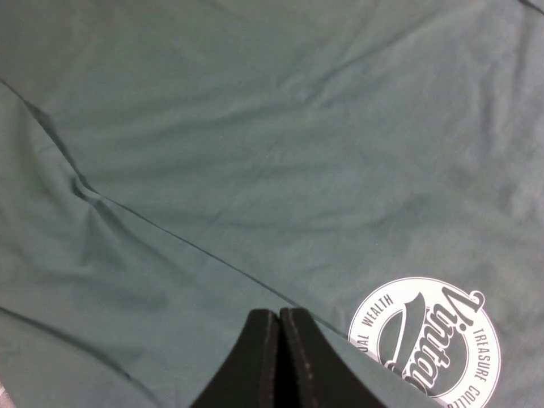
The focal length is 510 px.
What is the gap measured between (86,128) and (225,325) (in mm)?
178

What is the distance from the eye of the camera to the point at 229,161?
1.120ft

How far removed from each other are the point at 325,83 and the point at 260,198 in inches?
3.51

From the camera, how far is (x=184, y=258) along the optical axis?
32.5cm

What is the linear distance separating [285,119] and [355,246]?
9.8 centimetres

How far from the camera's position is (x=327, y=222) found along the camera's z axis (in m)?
0.318

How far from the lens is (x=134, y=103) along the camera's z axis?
0.369m

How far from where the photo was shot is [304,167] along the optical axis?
331 mm

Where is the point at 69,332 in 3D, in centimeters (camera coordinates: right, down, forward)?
(-13.2, 8.4, 33.2)

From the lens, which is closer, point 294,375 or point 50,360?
point 294,375

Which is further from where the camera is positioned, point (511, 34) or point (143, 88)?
point (143, 88)

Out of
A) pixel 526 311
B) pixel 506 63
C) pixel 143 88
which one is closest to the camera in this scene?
pixel 526 311

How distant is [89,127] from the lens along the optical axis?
14.58 inches

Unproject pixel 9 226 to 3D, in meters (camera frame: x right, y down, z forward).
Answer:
(-0.185, 0.016, 0.362)

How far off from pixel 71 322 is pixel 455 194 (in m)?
0.256

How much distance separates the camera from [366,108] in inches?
13.16

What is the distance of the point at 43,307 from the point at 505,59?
1.108ft

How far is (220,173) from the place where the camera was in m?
0.340

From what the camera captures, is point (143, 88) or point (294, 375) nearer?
point (294, 375)

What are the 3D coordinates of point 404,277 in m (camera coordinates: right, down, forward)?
(0.078, 0.043, 0.301)

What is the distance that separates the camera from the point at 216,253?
322mm

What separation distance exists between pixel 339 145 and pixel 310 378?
259 millimetres

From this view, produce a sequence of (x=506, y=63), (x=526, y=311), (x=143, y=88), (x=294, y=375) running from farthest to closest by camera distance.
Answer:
(x=143, y=88) > (x=506, y=63) > (x=526, y=311) > (x=294, y=375)
